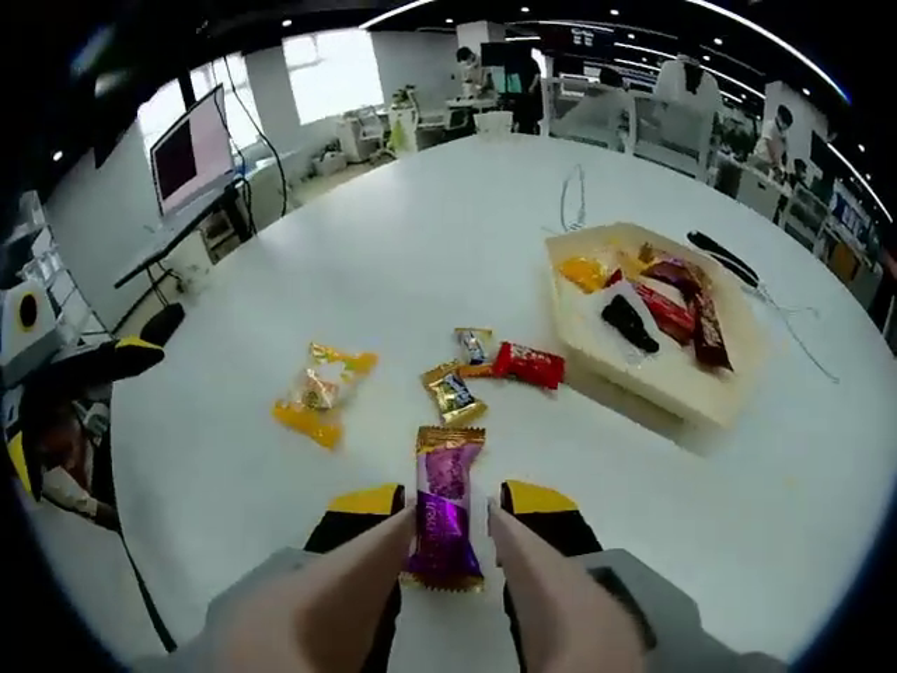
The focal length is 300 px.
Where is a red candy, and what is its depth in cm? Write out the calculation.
Position in the image: (530, 365)
Edges: (496, 358), (563, 373)
Size in the image = √((563 - 496)² + (373 - 358)²) = 69 px
Real size ≈ 4.4 cm
Distance from the camera = focal length · real size / size in the image = 300 · 4.4 / 69 = 19.1 cm
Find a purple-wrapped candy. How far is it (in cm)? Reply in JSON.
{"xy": [443, 564], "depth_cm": 9.7}
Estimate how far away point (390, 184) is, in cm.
46.9
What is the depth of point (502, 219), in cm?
32.9
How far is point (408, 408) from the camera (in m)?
0.179
